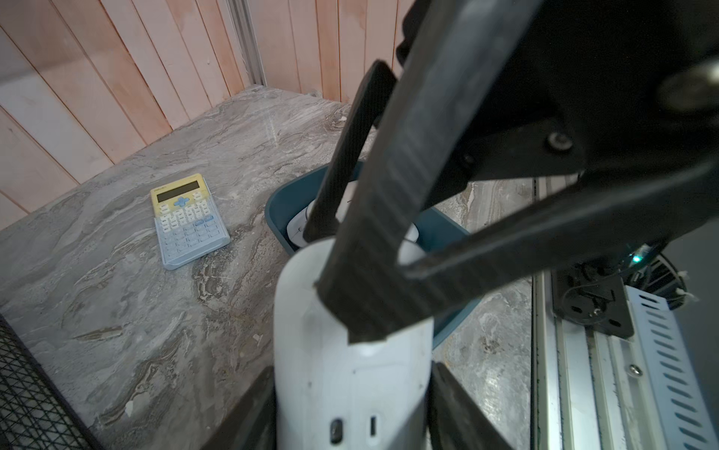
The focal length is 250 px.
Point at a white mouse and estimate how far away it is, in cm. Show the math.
Location: (350, 389)
Edges: (273, 344), (431, 344)
Size in pixels = 431 - 273 = 158 px
True size ≈ 4.9 cm
Depth = focal length · true size / size in pixels = 250 · 4.9 / 158 = 7.8 cm
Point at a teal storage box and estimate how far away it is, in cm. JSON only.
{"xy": [288, 202], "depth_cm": 33.1}
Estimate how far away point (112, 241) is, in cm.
34.9
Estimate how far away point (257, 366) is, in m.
0.250
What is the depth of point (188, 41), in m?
0.546
